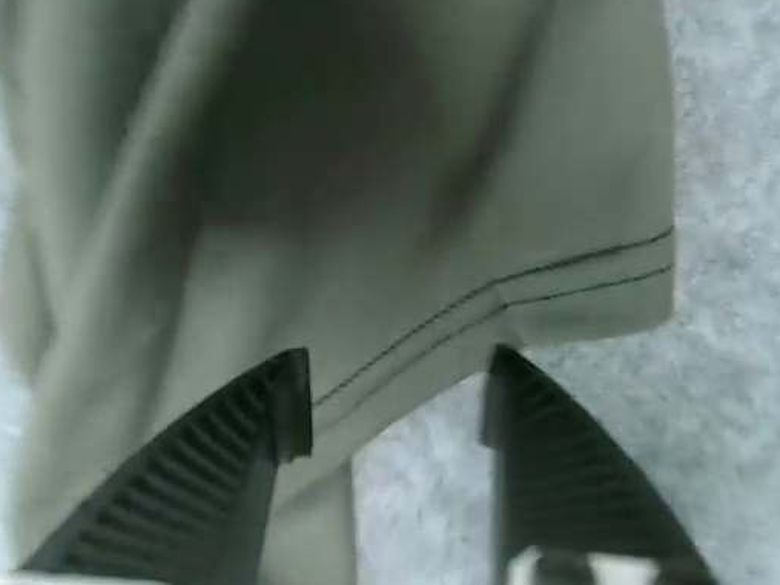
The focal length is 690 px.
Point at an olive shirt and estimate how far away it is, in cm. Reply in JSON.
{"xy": [352, 112], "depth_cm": 16.7}
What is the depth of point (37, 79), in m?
0.173
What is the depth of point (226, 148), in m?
0.172
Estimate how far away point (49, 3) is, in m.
0.168
